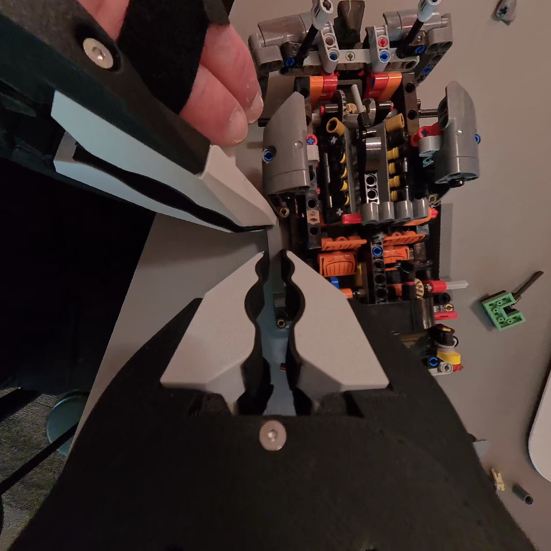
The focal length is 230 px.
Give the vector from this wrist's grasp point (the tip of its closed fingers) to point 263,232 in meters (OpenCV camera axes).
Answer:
(-0.009, -0.015, 0.011)

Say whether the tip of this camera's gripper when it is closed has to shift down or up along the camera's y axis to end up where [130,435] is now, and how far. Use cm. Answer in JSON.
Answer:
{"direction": "down", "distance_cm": 5.1}

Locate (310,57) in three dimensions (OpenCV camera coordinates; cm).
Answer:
(2.0, -12.4, 13.1)

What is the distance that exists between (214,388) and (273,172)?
106 mm

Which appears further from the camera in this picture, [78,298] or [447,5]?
[78,298]

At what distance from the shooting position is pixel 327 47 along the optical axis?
12.5 centimetres

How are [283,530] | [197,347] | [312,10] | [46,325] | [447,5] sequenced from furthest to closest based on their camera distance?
1. [46,325]
2. [447,5]
3. [312,10]
4. [197,347]
5. [283,530]

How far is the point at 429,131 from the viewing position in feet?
0.418

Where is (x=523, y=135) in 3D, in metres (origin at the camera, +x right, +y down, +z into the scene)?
(0.181, -0.102, 0.168)

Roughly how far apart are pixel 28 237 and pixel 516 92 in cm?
38.7

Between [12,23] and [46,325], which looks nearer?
[12,23]

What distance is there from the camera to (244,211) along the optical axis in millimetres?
116

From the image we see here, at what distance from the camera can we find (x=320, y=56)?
0.430 feet

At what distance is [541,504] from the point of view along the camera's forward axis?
0.171 m

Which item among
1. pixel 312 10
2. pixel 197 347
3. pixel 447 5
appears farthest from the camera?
pixel 447 5

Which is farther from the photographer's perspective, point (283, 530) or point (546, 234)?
point (546, 234)

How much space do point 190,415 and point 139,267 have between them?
0.438 feet

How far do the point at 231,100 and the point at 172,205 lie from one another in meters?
0.053

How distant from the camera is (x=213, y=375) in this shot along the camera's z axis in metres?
0.065

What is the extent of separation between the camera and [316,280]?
0.346 feet

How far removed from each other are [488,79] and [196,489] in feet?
0.908

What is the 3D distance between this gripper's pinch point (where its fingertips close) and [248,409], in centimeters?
11.2

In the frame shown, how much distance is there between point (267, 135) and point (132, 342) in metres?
0.159

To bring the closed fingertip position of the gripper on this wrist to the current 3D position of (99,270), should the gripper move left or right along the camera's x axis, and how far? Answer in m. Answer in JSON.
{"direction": "left", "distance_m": 0.169}

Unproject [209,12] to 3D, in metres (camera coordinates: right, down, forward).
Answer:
(-0.022, -0.088, 0.077)

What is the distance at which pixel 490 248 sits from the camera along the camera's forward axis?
0.553 feet

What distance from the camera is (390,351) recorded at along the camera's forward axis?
73mm
